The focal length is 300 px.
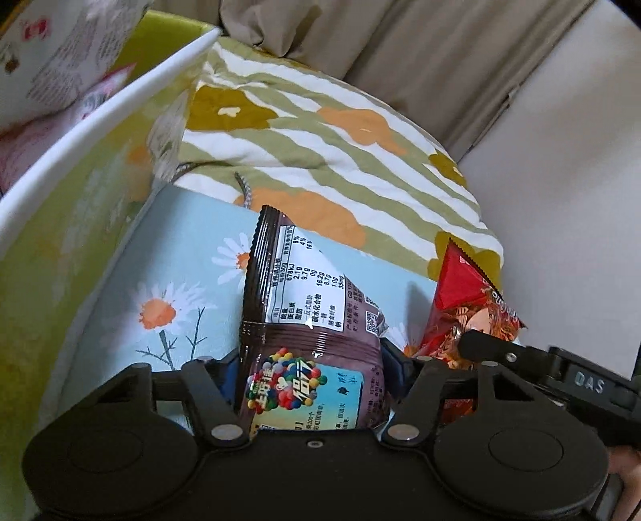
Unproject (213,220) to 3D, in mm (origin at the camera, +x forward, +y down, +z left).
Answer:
(207, -43, 75)

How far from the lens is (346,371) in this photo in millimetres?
111

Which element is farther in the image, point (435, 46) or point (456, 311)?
point (435, 46)

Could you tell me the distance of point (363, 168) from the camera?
688 millimetres

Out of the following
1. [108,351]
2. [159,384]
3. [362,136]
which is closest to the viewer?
[159,384]

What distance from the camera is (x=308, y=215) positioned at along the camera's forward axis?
52.2 centimetres

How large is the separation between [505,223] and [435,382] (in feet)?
3.64

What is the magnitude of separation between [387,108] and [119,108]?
1.10 meters

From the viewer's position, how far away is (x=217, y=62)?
2.216 ft

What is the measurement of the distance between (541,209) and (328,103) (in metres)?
0.78

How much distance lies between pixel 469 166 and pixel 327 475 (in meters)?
1.44

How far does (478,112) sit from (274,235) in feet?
4.57

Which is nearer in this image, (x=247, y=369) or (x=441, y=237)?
(x=247, y=369)

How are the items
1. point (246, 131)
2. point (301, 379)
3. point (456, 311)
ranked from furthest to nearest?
point (246, 131)
point (456, 311)
point (301, 379)

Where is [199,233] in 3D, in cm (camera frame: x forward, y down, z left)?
(19.7, -3.2, 8.2)

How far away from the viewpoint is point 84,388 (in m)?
0.12

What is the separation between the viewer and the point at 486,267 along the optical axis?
2.217 feet

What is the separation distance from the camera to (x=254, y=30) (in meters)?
0.80

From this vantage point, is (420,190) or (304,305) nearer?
(304,305)

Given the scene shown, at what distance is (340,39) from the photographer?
88.1cm

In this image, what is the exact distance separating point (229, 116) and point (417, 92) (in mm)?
902

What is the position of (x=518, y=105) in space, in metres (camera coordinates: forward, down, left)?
(0.907, -0.751, -0.872)

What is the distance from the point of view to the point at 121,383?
0.250 feet
